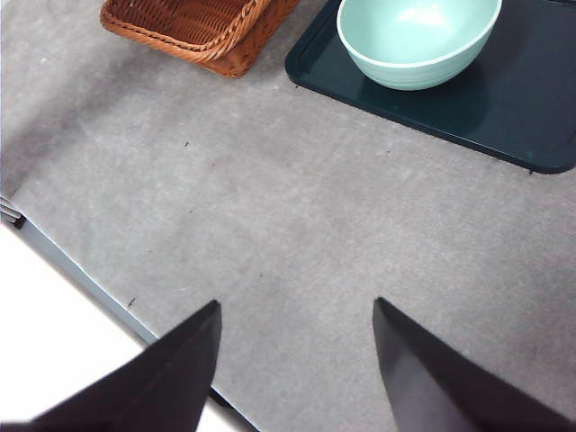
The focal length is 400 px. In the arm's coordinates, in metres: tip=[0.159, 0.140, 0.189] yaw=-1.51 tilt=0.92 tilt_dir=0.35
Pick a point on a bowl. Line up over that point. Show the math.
Bowl: at (416, 38)
Going straight down, the gripper lands at: (384, 378)
Gap right in the image ≈ 0.058 m
Gap up in the image ≈ 0.280 m
Image right, in the arm's axes = (cos(yaw), sin(yaw)) = (cos(-1.51), sin(-1.51)) = (0.061, -0.998)
Image up, in the arm's axes = (-sin(yaw), cos(yaw)) = (0.998, 0.061)
Move = gap right * image right + gap up * image up = 0.058 * (0.061, -0.998) + 0.280 * (0.998, 0.061) = (0.283, -0.041) m
Target = tip + move = (0.159, 0.140) + (0.283, -0.041) = (0.442, 0.099) m
Distance to move = sqrt(0.283^2 + (-0.041)^2) = 0.286 m
Lined up already (within 0.02 m)? 0.286 >= 0.02, so no
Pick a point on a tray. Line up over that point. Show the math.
Tray: at (504, 109)
Going straight down, the gripper lands at: (384, 378)
Gap right in the image ≈ 0.112 m
Gap up in the image ≈ 0.191 m
Image right, in the arm's axes = (cos(yaw), sin(yaw)) = (cos(-1.51), sin(-1.51)) = (0.061, -0.998)
Image up, in the arm's axes = (-sin(yaw), cos(yaw)) = (0.998, 0.061)
Move = gap right * image right + gap up * image up = 0.112 * (0.061, -0.998) + 0.191 * (0.998, 0.061) = (0.197, -0.100) m
Target = tip + move = (0.159, 0.140) + (0.197, -0.100) = (0.356, 0.040) m
Distance to move = sqrt(0.197^2 + (-0.100)^2) = 0.221 m
Lined up already (within 0.02 m)? 0.221 >= 0.02, so no
